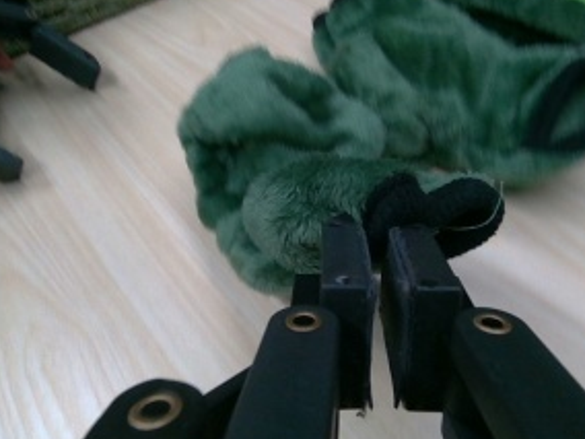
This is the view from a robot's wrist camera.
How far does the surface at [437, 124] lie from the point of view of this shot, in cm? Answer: 19.3 cm.
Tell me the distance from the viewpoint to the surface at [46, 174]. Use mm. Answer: 256 mm.
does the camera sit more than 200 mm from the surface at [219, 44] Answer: Yes.
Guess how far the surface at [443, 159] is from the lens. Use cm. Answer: 20.2 cm.
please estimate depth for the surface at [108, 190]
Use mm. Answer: 241 mm.
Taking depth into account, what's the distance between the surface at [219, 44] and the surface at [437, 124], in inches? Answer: 7.3 in.
